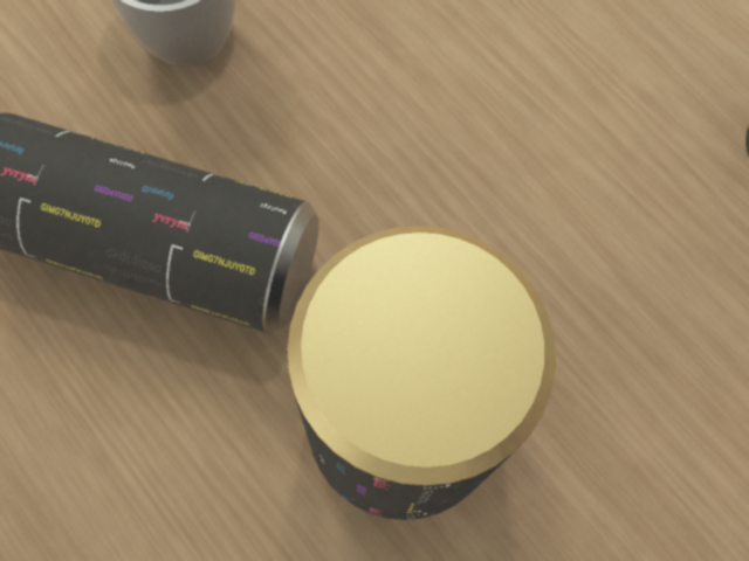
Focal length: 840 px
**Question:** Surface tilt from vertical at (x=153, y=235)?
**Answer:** 63 deg

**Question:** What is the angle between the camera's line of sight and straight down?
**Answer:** 21 deg

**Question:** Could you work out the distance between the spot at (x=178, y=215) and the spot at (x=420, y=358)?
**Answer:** 121 mm

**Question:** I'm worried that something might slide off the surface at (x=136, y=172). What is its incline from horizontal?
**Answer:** 22 deg

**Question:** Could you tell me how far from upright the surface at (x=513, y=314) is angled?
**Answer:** 90 deg

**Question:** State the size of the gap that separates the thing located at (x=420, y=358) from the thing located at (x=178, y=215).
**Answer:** 20 mm

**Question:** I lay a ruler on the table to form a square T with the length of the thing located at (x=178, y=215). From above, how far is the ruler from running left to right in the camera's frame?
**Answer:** 75 deg

